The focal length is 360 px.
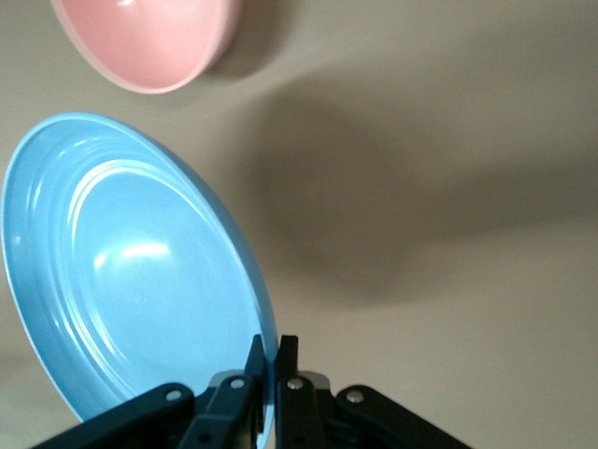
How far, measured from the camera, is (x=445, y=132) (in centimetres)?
25.6

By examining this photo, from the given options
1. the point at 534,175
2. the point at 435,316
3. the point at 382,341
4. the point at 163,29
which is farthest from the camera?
the point at 382,341

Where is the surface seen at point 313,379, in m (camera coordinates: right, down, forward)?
(0.004, 0.056, 0.132)

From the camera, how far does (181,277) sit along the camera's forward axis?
0.583 ft

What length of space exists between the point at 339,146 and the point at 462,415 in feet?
1.000

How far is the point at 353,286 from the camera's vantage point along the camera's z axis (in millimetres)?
343

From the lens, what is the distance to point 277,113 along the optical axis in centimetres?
29.1

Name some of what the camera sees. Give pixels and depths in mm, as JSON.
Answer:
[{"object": "blue plate", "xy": [131, 271], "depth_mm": 191}, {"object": "small pink bowl", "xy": [149, 37], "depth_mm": 281}]

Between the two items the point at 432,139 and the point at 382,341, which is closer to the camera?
the point at 432,139

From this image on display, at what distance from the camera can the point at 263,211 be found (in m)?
0.339

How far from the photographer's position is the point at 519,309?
11.71 inches

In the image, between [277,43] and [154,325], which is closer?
[154,325]

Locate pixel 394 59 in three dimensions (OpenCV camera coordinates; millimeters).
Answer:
(64, -114, 246)

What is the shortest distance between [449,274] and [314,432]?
0.247 metres

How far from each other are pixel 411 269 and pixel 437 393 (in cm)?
15.0

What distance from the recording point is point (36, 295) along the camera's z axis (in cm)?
21.8

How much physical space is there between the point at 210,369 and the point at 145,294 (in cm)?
5.3

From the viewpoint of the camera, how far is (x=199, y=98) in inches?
12.13
